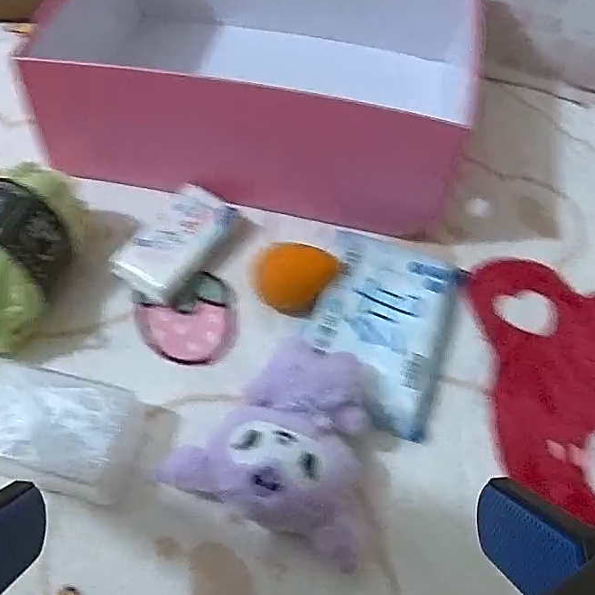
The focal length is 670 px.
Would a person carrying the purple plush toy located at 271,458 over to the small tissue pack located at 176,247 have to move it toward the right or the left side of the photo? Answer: left
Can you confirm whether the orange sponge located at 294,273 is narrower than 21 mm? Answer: no
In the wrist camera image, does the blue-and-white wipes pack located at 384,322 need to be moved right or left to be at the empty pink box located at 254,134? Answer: left
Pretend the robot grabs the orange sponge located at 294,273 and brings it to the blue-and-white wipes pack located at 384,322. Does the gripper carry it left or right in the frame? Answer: right
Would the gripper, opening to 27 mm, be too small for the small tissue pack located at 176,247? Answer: yes
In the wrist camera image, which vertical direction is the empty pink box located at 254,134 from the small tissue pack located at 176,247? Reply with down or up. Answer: up
